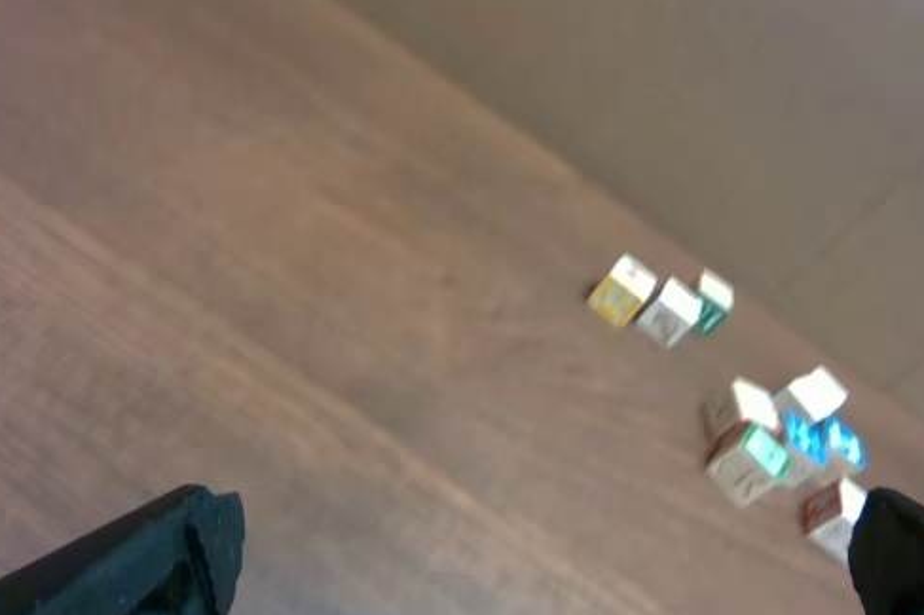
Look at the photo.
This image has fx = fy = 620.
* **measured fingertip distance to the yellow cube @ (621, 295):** 0.325 m
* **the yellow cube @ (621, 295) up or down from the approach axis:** down
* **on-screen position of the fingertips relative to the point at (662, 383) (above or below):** below
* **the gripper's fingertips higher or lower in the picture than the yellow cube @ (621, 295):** lower
